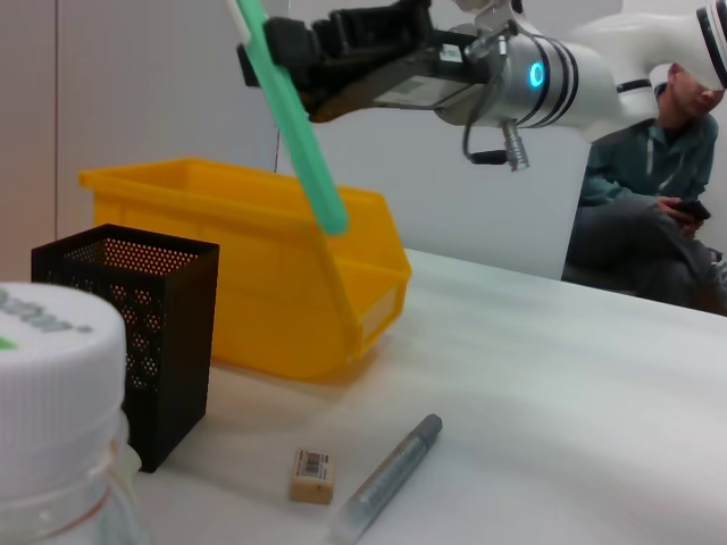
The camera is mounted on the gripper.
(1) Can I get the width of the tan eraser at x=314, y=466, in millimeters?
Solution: Just about 22 mm.
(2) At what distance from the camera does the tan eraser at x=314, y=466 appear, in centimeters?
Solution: 37.0 cm, roughly.
